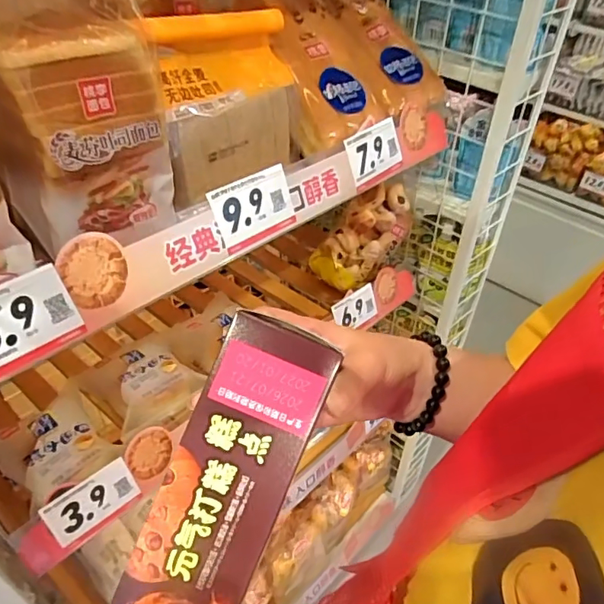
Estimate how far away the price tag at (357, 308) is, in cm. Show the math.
Edges: (331, 313), (376, 300)
True span ≈ 7.2 cm
Apparent span = √((376 - 331)² + (313 - 300)²) = 47 px
Focal length ≈ 510 px
Distance from the camera = focal length · true span / apparent span = 510 · 7.2 / 47 = 78.1 cm
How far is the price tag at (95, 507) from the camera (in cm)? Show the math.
Edges: (50, 533), (134, 477)
True span ≈ 10.9 cm
Apparent span = √((134 - 50)² + (533 - 477)²) = 101 px
Distance from the camera = focal length · true span / apparent span = 510 · 10.9 / 101 = 55.0 cm
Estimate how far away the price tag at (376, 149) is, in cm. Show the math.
Edges: (348, 163), (400, 144)
True span ≈ 6.5 cm
Apparent span = √((400 - 348)² + (163 - 144)²) = 55 px
Distance from the camera = focal length · true span / apparent span = 510 · 6.5 / 55 = 60.3 cm
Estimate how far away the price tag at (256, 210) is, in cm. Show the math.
Edges: (215, 227), (291, 195)
True span ≈ 8.1 cm
Apparent span = √((291 - 215)² + (227 - 195)²) = 82 px
Distance from the camera = focal length · true span / apparent span = 510 · 8.1 / 82 = 50.4 cm
